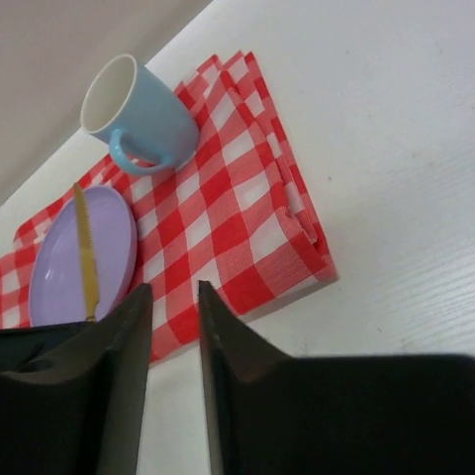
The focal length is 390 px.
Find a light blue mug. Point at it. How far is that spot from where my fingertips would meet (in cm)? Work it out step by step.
Where the fingertips would meet: pixel (175, 291), depth ≈ 14.9 cm
Light blue mug: pixel (131, 111), depth ≈ 34.0 cm
Ahead = object depth - fingertip depth = 34.0 - 14.9 = 19.1 cm
Right of the fingertips ≈ -4.5 cm
Down from the fingertips ≈ -13.2 cm
Total distance = √(ahead² + right² + down²) = √(19.1² + (-4.5)² + (-13.2)²) = 23.6 cm
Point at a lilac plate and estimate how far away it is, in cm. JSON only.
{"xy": [55, 294], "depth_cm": 49.1}
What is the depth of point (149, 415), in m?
0.35
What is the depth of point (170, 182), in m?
0.42
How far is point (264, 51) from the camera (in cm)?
39.7
